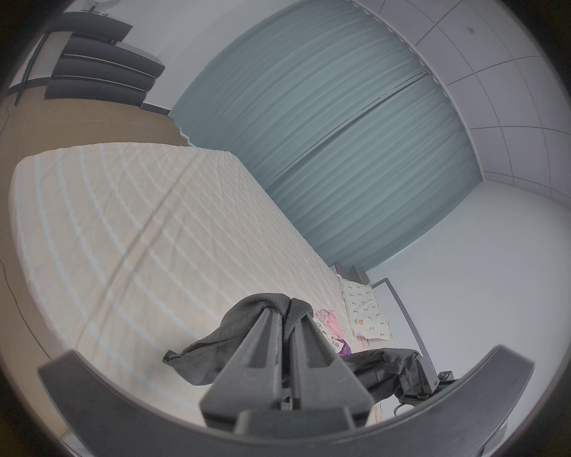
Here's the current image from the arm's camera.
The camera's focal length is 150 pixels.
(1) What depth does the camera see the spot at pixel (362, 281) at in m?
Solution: 1.7 meters.
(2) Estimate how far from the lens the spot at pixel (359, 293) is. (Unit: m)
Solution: 1.4 meters.
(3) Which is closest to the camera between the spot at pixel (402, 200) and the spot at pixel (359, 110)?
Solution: The spot at pixel (359, 110).
